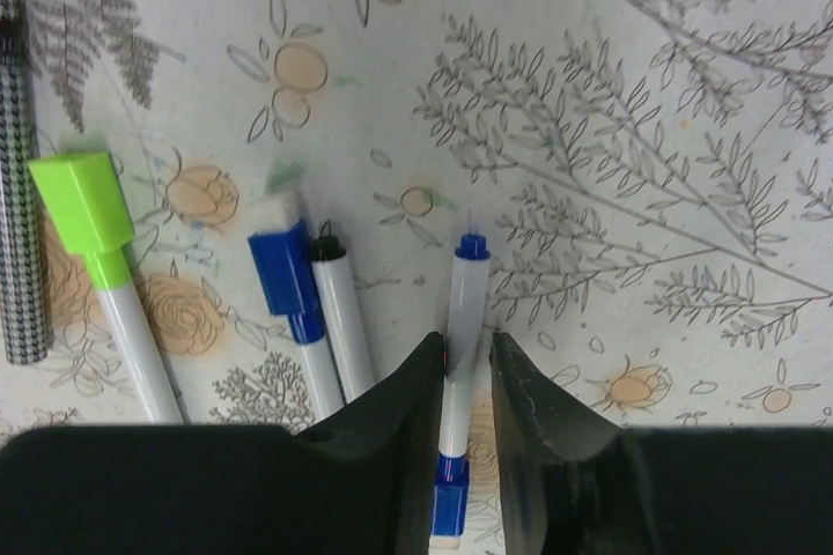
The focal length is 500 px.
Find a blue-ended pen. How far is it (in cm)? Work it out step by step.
Pixel: (280, 239)
Endpoints: (273, 314), (319, 301)
Span in pixels = sqrt((319 - 273)**2 + (314 - 301)**2) = 48 px
Real span ~ 1.2 cm
Depth = focal length * real span / span in pixels = 500 * 1.2 / 48 = 12.5 cm
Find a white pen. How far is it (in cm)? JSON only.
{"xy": [331, 260], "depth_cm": 13.3}
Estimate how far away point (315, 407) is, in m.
0.15
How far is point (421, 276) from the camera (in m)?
0.14
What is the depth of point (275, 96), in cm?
12.4
